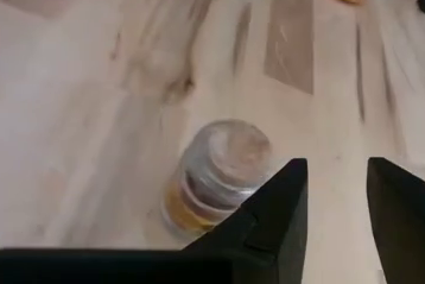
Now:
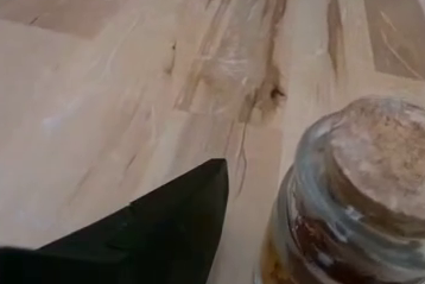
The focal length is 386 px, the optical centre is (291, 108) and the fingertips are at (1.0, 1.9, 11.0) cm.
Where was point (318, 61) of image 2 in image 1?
[223, 61]
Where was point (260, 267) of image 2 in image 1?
[165, 194]
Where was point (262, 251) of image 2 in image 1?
[167, 186]
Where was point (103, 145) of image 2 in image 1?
[64, 111]
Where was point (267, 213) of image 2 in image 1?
[171, 163]
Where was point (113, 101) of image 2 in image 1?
[71, 78]
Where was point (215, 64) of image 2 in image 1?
[148, 55]
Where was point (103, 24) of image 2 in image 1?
[63, 8]
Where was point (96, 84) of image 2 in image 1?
[59, 62]
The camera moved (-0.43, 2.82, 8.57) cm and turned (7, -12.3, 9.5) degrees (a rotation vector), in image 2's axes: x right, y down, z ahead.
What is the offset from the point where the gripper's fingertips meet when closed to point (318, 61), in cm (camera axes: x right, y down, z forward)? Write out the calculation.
In image 1: (223, 61)
Lens distortion: small
Corrected for the turn = (223, 61) rotated by (-7, 12.3, -9.5) degrees = (304, 114)
Disparity in y = 114 − 61 = 53 px
Pixels from centre = 114 − 108 = 6 px
Depth = (focal length × move down − pixels from centre × move ahead) ÷ disparity = (386 × 2.82 − 6 × 8.57) ÷ 53 = (1088.52 − 51.42) ÷ 53 = 1037.1 ÷ 53 = 19.6 cm
Right of the camera = (x − centre x) × depth ÷ focal length = (318 − 291) × 19.6 ÷ 386 = 1.4 cm
Down from the camera = (y − centre y) × depth ÷ focal length = (61 − 108) × 19.6 ÷ 386 = -2.4 cm
From the fingertips = (right, down, depth) − fingertips = (1.4, -2.4, 19.6) − (1.0, 1.9, 11.0) = (0.4, -4.3, 8.6) cm
Would closing now pinch that exact spot? no
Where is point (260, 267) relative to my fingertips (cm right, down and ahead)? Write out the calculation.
In image 1: (165, 194)
Lens distortion: small
Corrected for the turn = (165, 194) rotated by (-7, 12.3, -9.5) degrees = (268, 253)
Disparity in y = 253 − 267 = -14 px
Pixels from centre = 253 − 108 = 145 px
Depth = (focal length × move down − pixels from centre × move ahead) ÷ disparity = (386 × 2.82 − 145 × 8.57) ÷ (-14) = (1088.52 − 1242.65) ÷ (-14) = -154.13 ÷ (-14) = 11.0 cm
Right of the camera = (x − centre x) × depth ÷ focal length = (260 − 291) × 11.0 ÷ 386 = -0.9 cm
Down from the camera = (y − centre y) × depth ÷ focal length = (267 − 108) × 11.0 ÷ 386 = 4.5 cm
From the fingertips = (right, down, depth) − fingertips = (-0.9, 4.5, 11.0) − (1.0, 1.9, 11.0) = (-1.9, 2.6, 0.0) cm
Would closing now pinch that exact spot? no
